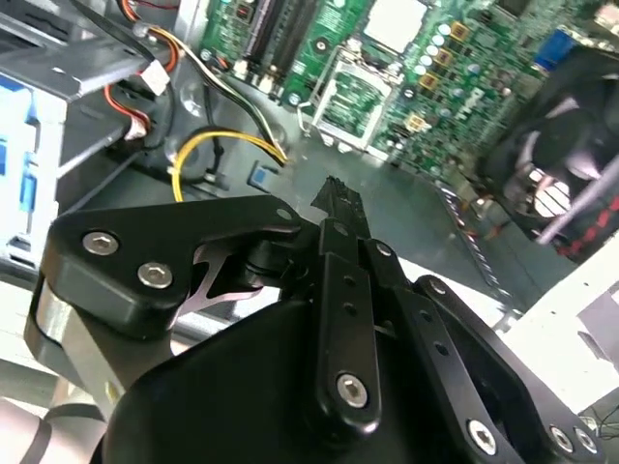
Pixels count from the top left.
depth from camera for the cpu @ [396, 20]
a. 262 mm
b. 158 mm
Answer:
a.
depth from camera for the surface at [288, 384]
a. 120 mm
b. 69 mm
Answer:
b.
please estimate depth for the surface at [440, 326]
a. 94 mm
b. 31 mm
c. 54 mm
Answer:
a.
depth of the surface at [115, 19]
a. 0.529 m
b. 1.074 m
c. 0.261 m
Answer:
c.
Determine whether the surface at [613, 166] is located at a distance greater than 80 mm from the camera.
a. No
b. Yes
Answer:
b.
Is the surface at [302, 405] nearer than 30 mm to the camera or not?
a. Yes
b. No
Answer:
b.
